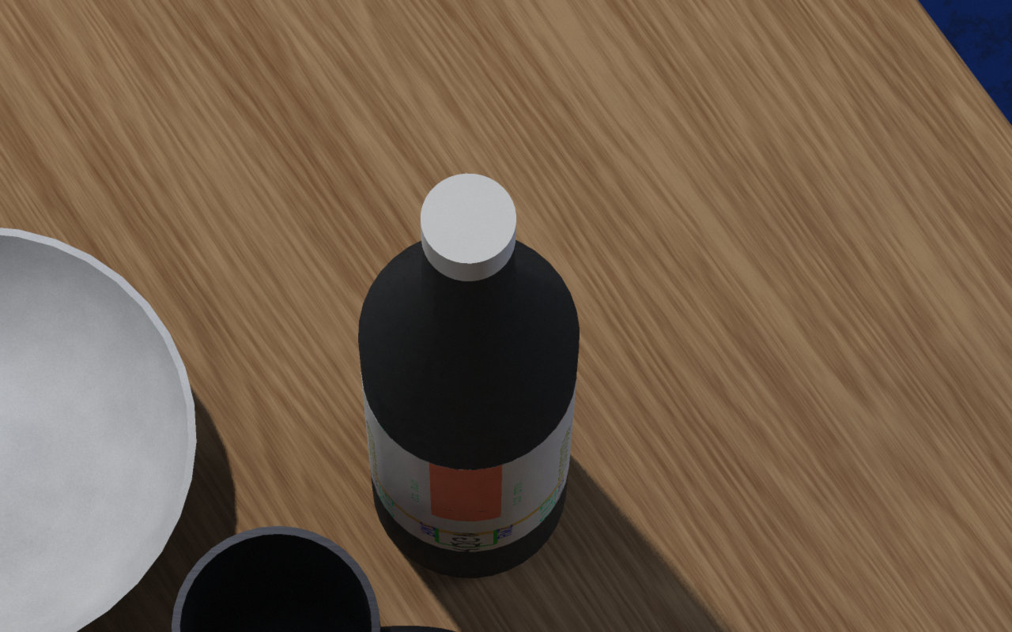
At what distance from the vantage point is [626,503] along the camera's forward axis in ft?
4.703

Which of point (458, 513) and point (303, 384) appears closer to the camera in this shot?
point (458, 513)

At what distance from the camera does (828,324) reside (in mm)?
1458

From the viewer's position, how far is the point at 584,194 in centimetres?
147.4

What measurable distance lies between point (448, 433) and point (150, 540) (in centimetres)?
19.1

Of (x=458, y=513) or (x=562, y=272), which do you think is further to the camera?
(x=562, y=272)

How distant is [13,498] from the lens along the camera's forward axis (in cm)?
142.8

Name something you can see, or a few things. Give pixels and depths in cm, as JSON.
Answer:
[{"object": "bottle", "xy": [469, 386], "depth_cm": 122.6}]

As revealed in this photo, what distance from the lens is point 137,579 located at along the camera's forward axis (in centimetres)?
137.5

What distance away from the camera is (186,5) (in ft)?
4.919

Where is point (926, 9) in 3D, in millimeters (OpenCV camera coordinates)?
(277, -202, 2422)

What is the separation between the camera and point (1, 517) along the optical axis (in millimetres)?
1425

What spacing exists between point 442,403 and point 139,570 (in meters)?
0.195

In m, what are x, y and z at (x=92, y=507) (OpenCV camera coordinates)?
(-0.161, 0.074, 1.426)

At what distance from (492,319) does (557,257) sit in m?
0.266

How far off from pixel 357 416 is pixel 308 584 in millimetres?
82

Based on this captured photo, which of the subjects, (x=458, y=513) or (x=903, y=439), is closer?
(x=458, y=513)

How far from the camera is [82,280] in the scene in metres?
1.424
